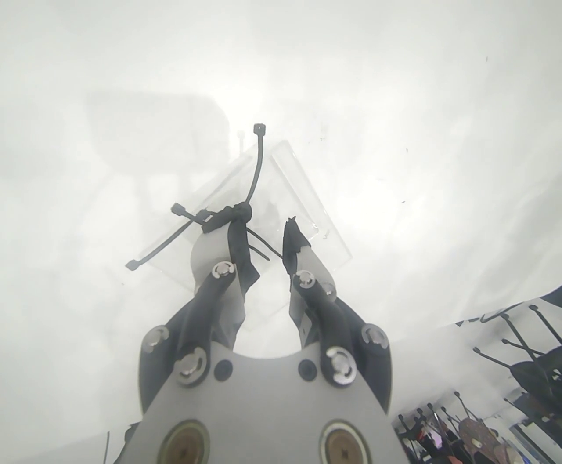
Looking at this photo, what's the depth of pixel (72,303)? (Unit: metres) 0.146 m
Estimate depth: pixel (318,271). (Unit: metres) 0.097 m
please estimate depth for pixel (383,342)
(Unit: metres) 0.070 m
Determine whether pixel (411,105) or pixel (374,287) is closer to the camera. pixel (411,105)
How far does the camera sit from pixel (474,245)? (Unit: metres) 0.243 m
